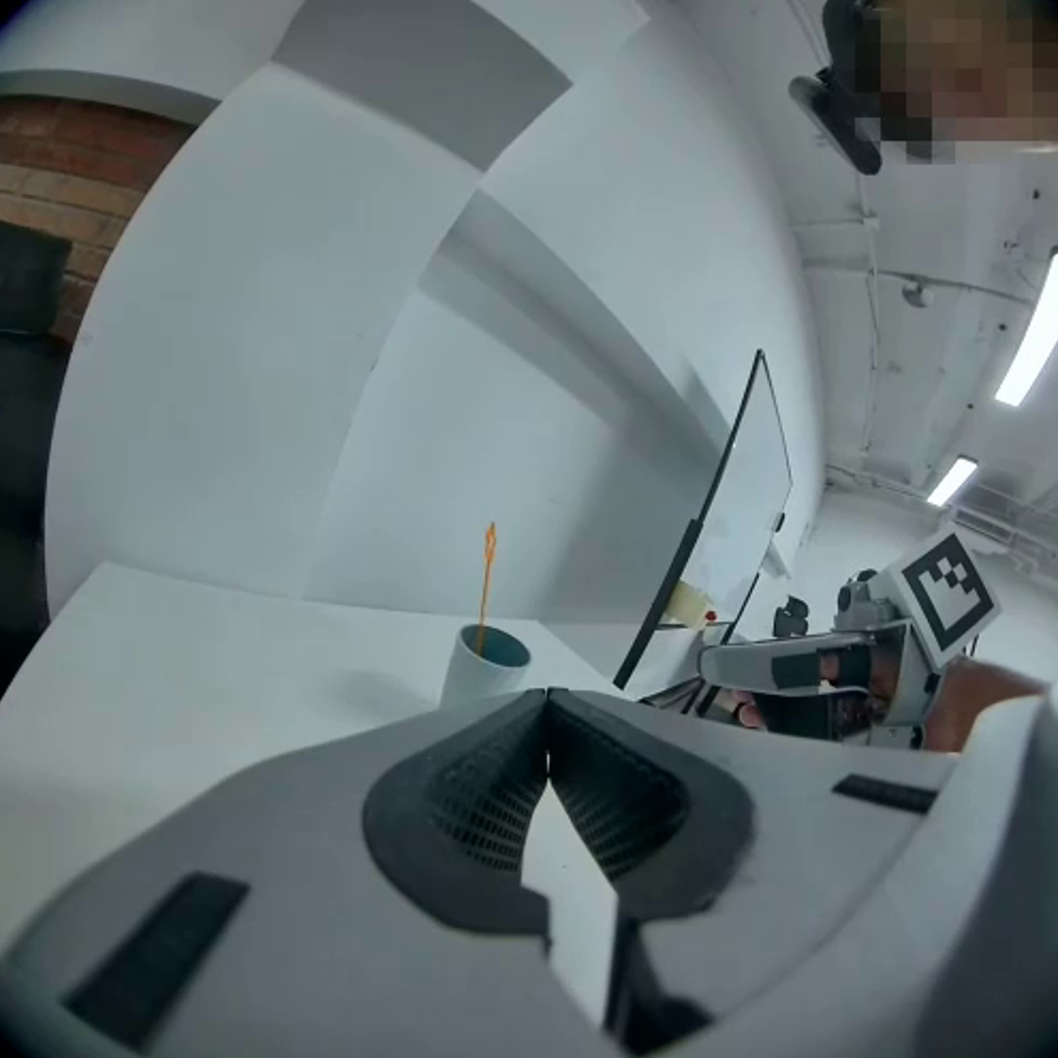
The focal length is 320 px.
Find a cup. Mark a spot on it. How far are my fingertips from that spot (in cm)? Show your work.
Where the fingertips would meet: at (560, 685), depth ~ 11.0 cm
Cup: at (484, 676), depth ~ 28.0 cm
Forward = object depth - fingertip depth = 28.0 - 11.0 = 17.0 cm
Right of the fingertips ~ -5.7 cm
Down from the fingertips ~ 7.4 cm
Distance = sqrt(forward**2 + right**2 + down**2) = sqrt(17.0**2 + (-5.7)**2 + 7.4**2) = 19.4 cm
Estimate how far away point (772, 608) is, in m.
3.46
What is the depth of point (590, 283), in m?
0.55
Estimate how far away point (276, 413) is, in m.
0.33
